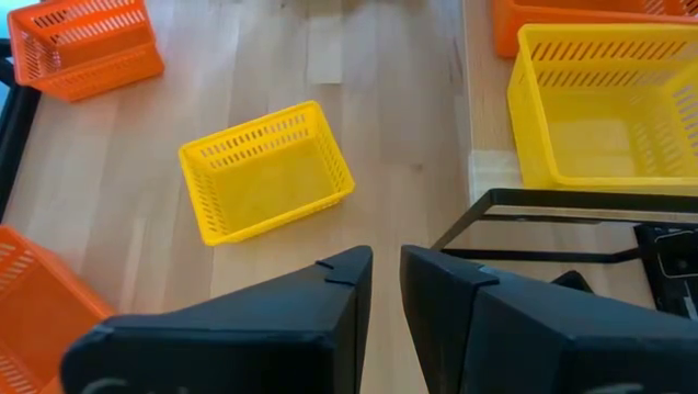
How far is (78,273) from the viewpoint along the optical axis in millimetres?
373

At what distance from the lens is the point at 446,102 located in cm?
45.7

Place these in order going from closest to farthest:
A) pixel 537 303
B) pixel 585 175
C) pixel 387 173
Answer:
pixel 537 303, pixel 585 175, pixel 387 173

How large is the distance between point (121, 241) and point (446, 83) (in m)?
0.435

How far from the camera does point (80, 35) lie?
0.469 metres

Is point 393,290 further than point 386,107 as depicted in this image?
No

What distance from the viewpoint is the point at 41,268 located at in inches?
14.62

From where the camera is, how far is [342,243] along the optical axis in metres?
0.392

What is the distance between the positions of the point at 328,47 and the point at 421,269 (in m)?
0.458

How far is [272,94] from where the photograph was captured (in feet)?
1.496

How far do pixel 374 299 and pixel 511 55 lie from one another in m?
0.264

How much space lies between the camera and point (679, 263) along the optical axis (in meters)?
0.353

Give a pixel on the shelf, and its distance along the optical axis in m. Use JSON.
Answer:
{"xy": [491, 177], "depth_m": 0.268}

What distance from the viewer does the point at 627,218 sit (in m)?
0.229

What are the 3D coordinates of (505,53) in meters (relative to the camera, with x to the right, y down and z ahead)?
(0.135, -0.124, 0.303)

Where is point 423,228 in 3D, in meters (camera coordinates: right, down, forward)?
(0.084, 0.036, 0.399)

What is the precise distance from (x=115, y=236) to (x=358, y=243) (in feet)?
0.880

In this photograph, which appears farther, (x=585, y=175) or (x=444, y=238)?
(x=444, y=238)
